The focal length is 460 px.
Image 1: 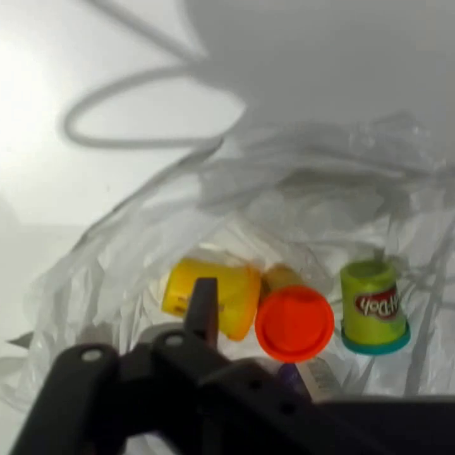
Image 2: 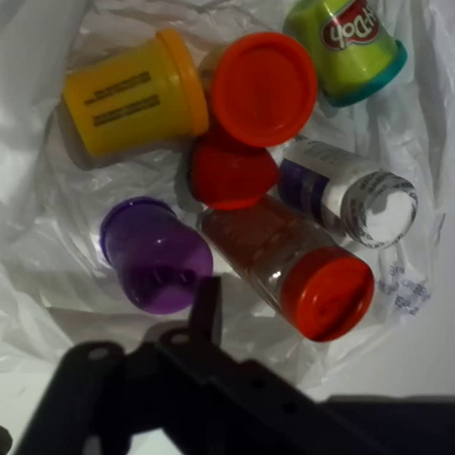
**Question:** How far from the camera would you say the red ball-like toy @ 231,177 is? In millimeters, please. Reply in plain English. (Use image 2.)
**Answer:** That's 231 millimeters.

